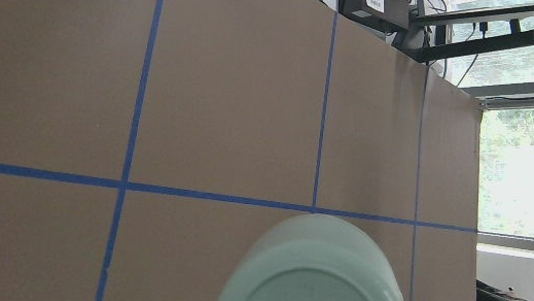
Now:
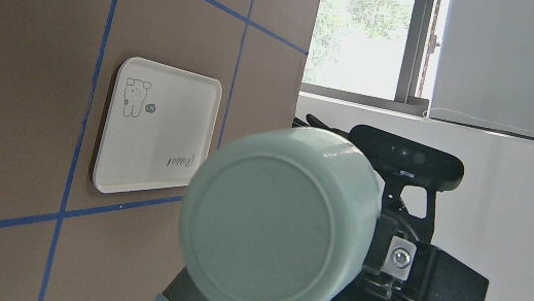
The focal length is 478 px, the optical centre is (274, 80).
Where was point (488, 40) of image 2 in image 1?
out of view
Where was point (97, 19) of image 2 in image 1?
hidden
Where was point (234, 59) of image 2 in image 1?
[409, 263]
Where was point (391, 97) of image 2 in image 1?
out of view
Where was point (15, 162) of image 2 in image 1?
out of view
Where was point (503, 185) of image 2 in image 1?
out of view
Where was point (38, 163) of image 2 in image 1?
out of view
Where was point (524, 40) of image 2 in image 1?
out of view
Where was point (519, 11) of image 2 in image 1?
out of view
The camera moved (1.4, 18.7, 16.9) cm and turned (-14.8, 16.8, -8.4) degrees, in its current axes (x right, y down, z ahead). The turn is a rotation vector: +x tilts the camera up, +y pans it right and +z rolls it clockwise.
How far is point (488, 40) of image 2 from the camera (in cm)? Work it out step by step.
Same point in image 1: out of view, so can't triangulate
Depth ≈ 236.5 cm
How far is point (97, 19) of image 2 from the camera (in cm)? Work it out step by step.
Same point in image 1: hidden, so can't triangulate
Depth ≈ 69.7 cm
